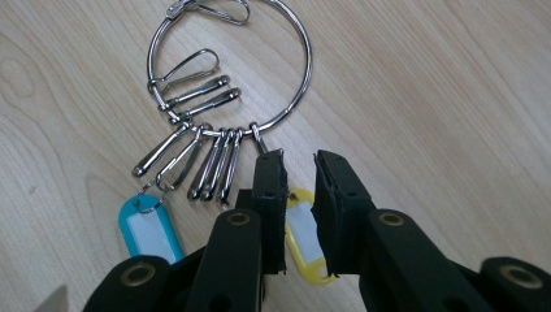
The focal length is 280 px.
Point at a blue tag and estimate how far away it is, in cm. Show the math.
Position in the image: (148, 229)
Opposite edges: (125, 240), (171, 223)
Size in the image = √((171 − 125)² + (240 − 223)²) = 49 px
Physical size ≈ 2.2 cm
Depth = focal length × physical size ÷ size in the image = 280 × 2.2 ÷ 49 = 12.6 cm
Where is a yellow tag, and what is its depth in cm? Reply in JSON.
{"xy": [302, 234], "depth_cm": 13.7}
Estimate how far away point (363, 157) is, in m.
0.148
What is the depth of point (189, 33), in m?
0.154
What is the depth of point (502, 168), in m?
0.153
